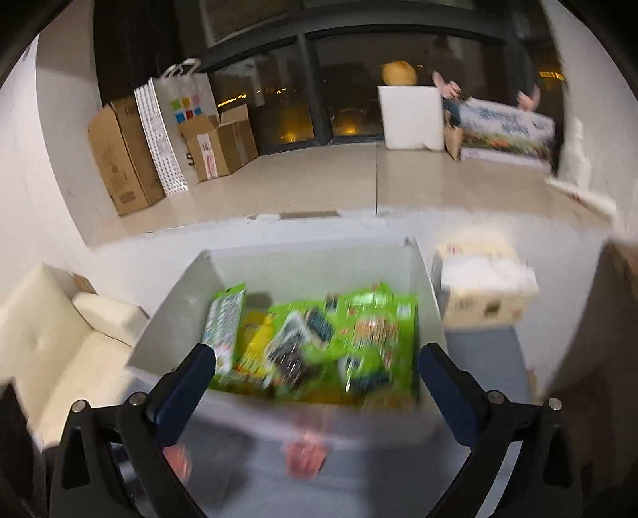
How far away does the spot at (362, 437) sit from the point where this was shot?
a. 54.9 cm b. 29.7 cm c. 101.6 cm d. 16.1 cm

d

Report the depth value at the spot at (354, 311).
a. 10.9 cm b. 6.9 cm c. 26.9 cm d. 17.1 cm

c

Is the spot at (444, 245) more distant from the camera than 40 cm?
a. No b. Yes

a

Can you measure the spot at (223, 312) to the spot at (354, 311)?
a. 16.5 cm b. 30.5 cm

a

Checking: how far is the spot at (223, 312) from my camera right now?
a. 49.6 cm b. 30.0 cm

b

